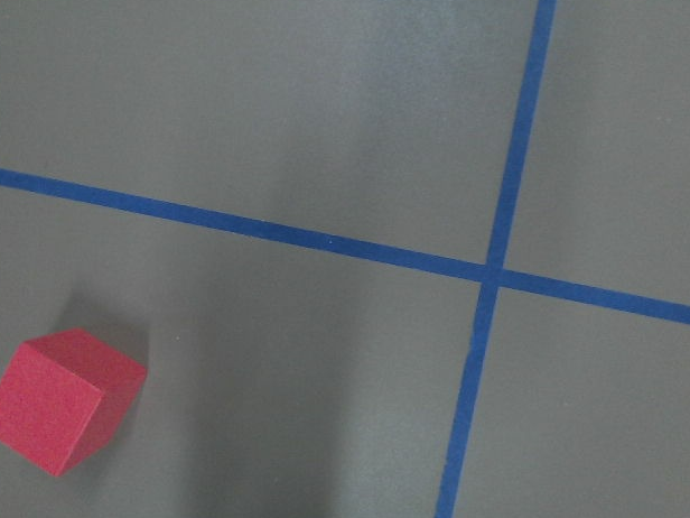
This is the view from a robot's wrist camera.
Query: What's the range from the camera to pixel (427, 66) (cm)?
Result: 27.0 cm
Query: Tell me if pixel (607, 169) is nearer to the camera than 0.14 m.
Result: no
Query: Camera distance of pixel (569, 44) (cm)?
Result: 26.5 cm
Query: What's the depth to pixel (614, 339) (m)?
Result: 0.271 m
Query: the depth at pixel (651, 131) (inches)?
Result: 10.4 in
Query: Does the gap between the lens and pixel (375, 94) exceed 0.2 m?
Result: yes
